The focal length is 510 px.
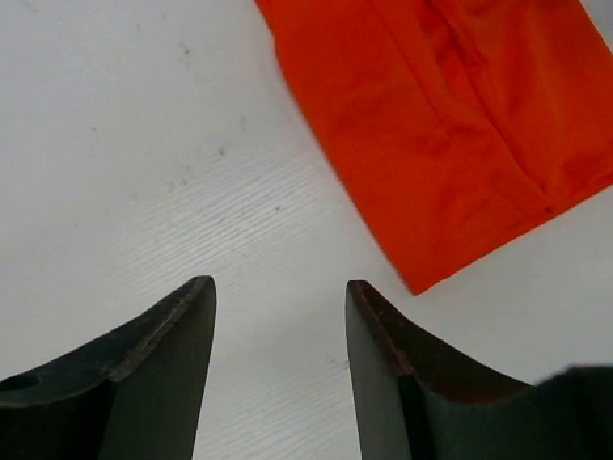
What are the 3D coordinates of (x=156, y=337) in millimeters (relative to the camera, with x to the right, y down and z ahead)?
(-29, 21, 97)

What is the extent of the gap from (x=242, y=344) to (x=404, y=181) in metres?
0.175

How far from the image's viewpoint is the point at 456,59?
40.1cm

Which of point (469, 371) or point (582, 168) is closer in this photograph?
point (469, 371)

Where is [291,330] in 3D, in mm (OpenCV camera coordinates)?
(-12, 77, 393)

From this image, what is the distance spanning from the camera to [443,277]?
0.387m

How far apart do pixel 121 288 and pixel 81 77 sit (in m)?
0.170

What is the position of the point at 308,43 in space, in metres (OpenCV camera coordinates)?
(0.001, -0.143, 0.393)

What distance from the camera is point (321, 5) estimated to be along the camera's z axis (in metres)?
0.395

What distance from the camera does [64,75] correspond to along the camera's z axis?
0.402m

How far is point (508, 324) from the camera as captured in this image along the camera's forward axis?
1.300 feet

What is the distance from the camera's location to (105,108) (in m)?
0.401

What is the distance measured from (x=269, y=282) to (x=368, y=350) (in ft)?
0.953

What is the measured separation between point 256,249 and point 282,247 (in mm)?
20

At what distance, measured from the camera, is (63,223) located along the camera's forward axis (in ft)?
1.294

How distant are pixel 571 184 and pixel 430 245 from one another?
0.406 feet

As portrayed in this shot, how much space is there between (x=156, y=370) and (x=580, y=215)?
1.298 feet

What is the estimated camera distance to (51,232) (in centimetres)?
39.4

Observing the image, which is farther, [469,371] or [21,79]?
[21,79]

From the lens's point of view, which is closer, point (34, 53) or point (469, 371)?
point (469, 371)

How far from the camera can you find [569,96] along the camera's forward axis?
1.323ft
